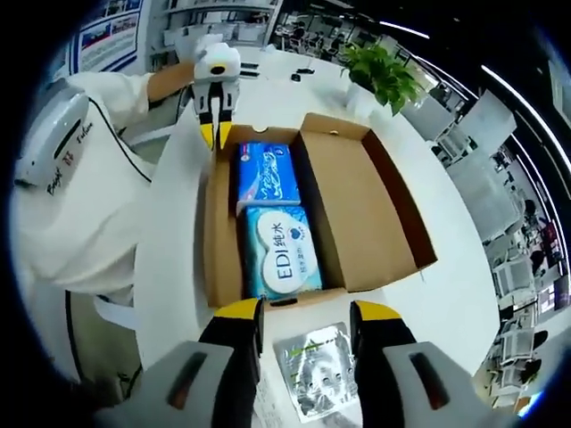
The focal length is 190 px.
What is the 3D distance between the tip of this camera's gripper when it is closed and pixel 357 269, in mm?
107

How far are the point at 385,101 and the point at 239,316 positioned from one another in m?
0.780

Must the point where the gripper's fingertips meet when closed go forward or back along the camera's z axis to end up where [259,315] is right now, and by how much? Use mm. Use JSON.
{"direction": "back", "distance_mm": 39}

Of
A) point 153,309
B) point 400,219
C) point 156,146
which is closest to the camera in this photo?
point 153,309

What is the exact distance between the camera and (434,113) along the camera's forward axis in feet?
4.173

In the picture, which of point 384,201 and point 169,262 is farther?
point 384,201

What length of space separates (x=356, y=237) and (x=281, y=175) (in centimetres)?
15.6

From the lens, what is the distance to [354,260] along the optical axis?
0.732 ft

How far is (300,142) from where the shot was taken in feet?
1.060

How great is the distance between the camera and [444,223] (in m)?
0.511

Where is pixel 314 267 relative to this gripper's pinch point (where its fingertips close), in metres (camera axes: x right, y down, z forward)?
(0.006, 0.008, 0.107)

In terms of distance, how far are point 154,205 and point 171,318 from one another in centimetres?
19.6

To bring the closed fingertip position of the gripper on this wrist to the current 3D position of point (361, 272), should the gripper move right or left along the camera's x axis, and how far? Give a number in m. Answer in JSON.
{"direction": "right", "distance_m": 0.064}

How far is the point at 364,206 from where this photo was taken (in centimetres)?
28.0

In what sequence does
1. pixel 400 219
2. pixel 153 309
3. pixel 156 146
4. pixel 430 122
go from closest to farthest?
pixel 153 309 → pixel 400 219 → pixel 156 146 → pixel 430 122

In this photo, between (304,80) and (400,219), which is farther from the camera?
(304,80)

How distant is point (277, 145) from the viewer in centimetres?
33.7

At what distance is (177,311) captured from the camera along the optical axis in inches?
7.84

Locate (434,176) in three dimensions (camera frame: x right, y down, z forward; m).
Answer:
(0.606, -0.188, 0.678)

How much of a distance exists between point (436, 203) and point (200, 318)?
2.450ft

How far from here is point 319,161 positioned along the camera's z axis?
0.982 ft

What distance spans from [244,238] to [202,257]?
72 millimetres

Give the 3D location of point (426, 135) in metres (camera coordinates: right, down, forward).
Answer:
(1.236, -0.811, 1.409)

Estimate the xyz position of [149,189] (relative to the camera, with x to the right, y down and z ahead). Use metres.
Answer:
(-0.289, -0.054, 0.270)

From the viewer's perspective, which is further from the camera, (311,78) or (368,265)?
(311,78)

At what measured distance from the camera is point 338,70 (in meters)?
1.196

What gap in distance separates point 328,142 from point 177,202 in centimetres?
30.1
